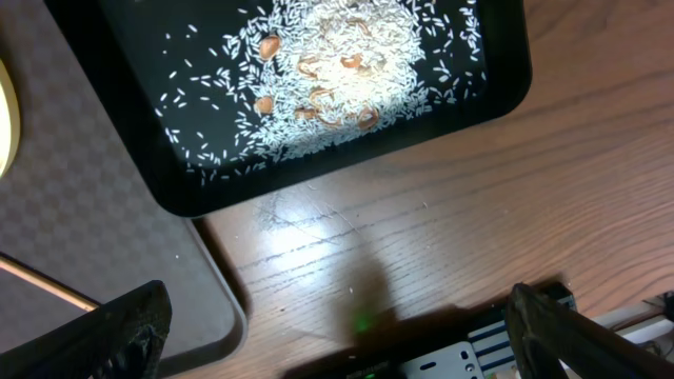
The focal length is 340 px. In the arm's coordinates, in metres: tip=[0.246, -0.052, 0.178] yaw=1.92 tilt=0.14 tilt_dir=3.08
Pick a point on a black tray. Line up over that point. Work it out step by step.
Black tray: pixel (124, 83)
Where the gripper would land: (322, 167)
Offset right in the image ~ -0.140 m
Offset up in the image ~ 0.060 m
Image right, in the arm's axes = (cos(yaw), sin(yaw)) = (cos(1.92), sin(1.92)) = (-0.342, 0.940)
Image up, in the arm's axes = (-sin(yaw), cos(yaw)) = (-0.940, -0.342)
Move = offset right * image right + offset up * image up = -0.140 * (-0.342, 0.940) + 0.060 * (-0.940, -0.342) = (-0.009, -0.152) m
Target = tip + move = (0.246, -0.052) + (-0.009, -0.152) = (0.237, -0.204) m
Length of the move = sqrt((-0.009)**2 + (-0.152)**2) = 0.152 m
Lined up before the move (within 0.02 m)? 0.152 >= 0.02, so no
